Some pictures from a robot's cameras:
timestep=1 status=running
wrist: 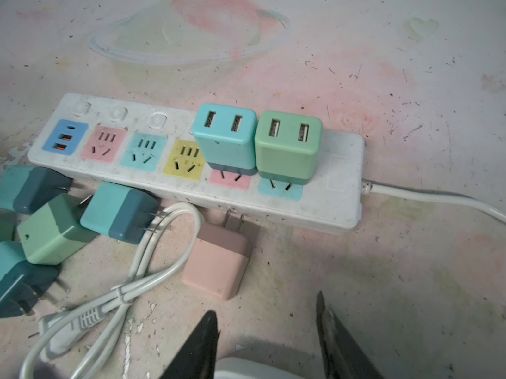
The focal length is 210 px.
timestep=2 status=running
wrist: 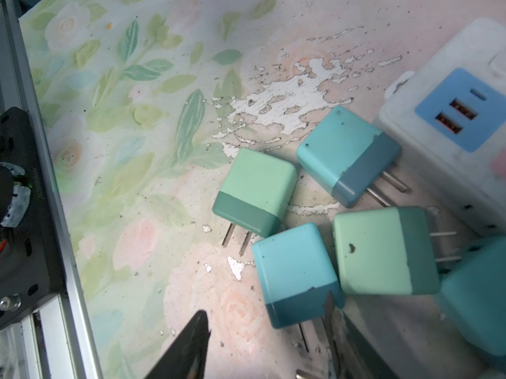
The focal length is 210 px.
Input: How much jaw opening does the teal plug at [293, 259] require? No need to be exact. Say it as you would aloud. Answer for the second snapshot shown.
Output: Four centimetres
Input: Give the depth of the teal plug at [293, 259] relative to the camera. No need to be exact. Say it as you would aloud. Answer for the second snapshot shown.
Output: Twelve centimetres
